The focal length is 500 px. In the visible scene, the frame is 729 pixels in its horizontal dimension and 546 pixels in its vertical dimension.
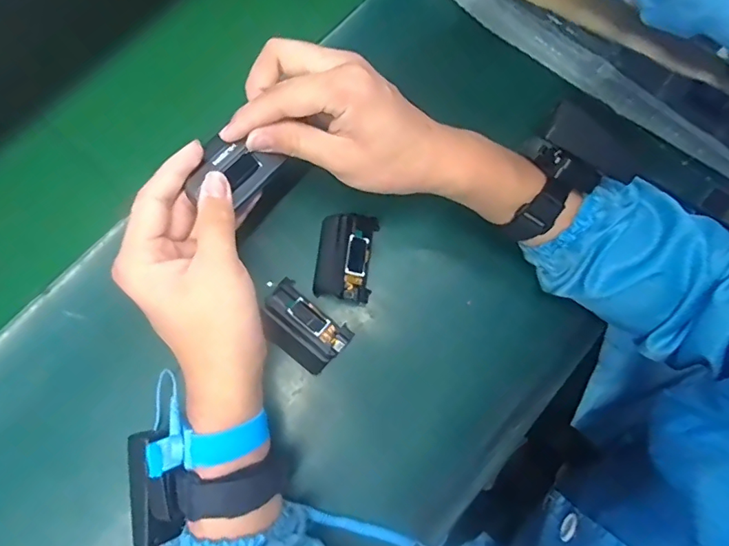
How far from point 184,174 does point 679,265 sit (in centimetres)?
34.5

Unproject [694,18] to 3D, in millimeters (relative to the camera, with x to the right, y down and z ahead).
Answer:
(172, -133, 265)

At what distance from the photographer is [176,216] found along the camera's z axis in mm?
325

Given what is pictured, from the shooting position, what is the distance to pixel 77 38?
659 mm

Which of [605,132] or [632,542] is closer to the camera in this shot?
[632,542]

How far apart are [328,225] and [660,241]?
246 millimetres

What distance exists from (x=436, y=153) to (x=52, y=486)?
37.4 centimetres

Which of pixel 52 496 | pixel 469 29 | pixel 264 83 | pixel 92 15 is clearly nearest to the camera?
pixel 264 83

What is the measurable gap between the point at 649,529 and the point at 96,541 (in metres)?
0.37

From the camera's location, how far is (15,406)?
1.244 ft

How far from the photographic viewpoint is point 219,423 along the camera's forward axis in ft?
1.00

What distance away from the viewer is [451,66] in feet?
1.54

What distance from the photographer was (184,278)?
29.8 centimetres

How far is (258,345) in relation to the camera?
313 mm

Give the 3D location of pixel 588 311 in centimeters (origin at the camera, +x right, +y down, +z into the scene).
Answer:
(18.3, 3.2, 42.1)

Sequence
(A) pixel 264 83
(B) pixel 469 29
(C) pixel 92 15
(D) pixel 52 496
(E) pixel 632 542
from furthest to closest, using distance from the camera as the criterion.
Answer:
(C) pixel 92 15 > (B) pixel 469 29 > (D) pixel 52 496 > (A) pixel 264 83 > (E) pixel 632 542

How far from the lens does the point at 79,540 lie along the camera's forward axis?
371 millimetres

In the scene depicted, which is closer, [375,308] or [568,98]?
[375,308]

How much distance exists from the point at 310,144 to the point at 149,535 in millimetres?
274

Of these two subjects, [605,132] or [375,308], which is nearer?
[375,308]

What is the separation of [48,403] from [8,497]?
7.0 centimetres

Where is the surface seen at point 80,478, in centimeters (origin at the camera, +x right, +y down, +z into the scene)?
(-21.5, 15.5, 37.8)

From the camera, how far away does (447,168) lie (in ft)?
1.14
